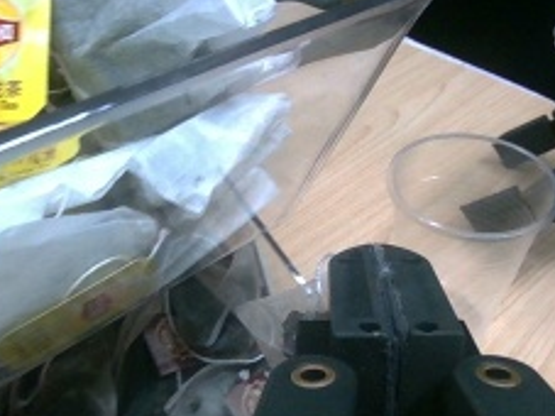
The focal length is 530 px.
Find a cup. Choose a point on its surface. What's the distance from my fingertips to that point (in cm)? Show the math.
Where the fingertips would meet: pixel (373, 304), depth ~ 11.2 cm
Cup: pixel (475, 189), depth ~ 25.4 cm
Ahead = object depth - fingertip depth = 25.4 - 11.2 = 14.2 cm
Right of the fingertips ~ 6.3 cm
Down from the fingertips ~ -4.7 cm
Total distance = sqrt(ahead**2 + right**2 + down**2) = sqrt(14.2**2 + 6.3**2 + (-4.7)**2) = 16.2 cm
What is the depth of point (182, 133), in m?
0.105
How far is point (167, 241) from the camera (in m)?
0.106
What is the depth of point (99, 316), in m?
0.114
